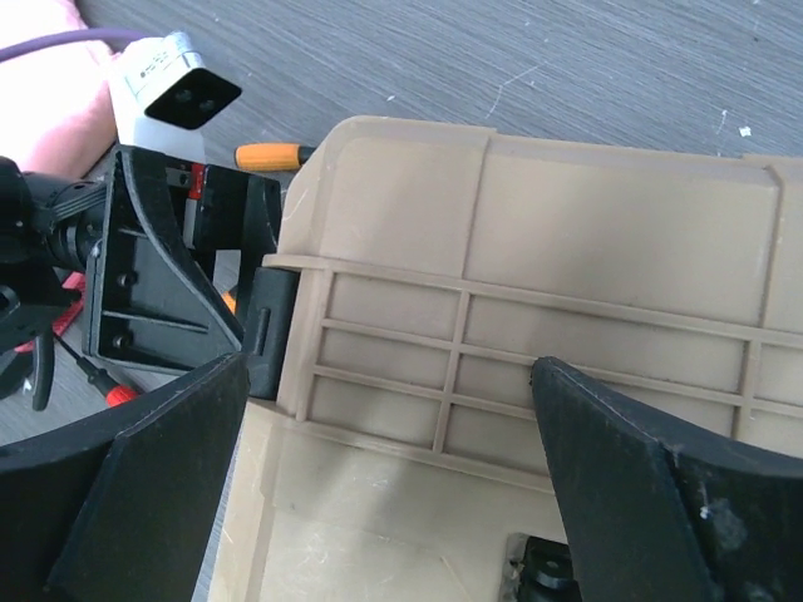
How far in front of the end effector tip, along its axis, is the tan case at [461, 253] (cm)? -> Estimated 3.7 centimetres.
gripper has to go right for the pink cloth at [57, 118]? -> Nope
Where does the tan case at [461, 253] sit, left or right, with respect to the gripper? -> It's right for the tan case at [461, 253].
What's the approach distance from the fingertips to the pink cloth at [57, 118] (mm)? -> The pink cloth at [57, 118]: 307 millimetres.
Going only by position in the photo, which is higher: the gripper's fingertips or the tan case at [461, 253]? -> The tan case at [461, 253] is higher in the photo.
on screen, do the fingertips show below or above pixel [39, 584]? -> In the camera image, the fingertips are above pixel [39, 584].
